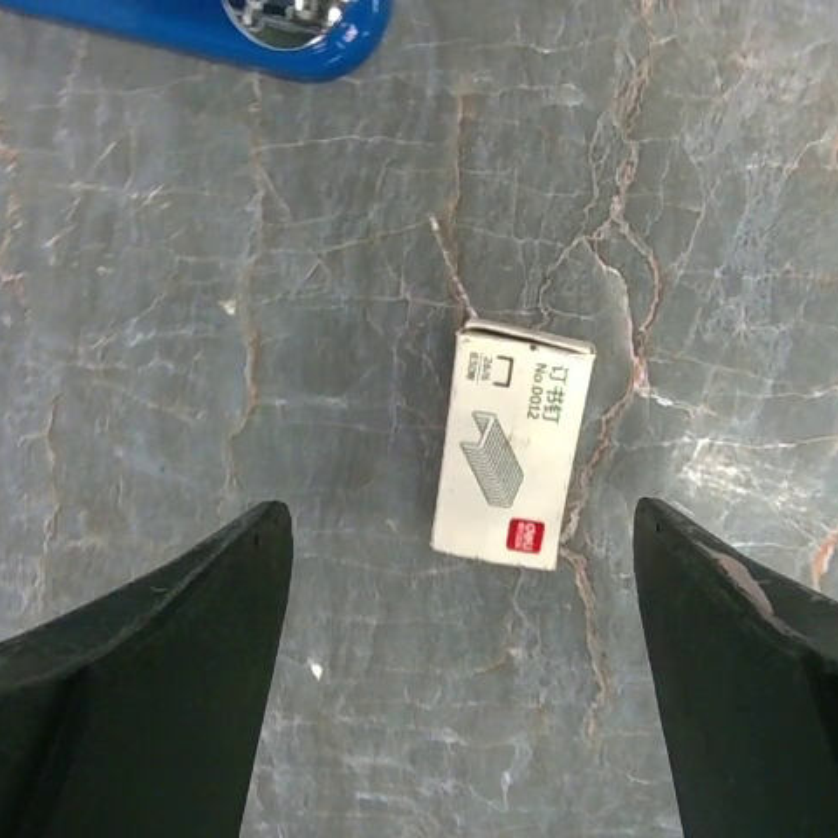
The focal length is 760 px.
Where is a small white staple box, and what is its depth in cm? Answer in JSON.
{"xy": [521, 370], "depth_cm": 17.0}
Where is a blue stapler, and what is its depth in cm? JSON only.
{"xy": [301, 39], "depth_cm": 16.2}
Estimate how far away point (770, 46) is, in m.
0.160
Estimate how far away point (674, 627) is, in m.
0.118
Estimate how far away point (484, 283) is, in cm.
18.1
